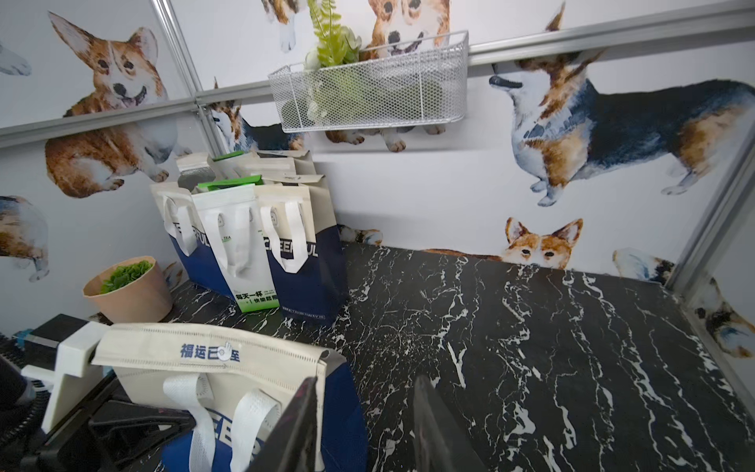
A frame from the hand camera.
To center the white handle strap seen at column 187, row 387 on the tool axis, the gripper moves 14.9 centimeters left and 11.1 centimeters down.
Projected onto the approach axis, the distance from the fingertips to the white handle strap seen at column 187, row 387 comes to 8.0 centimeters.
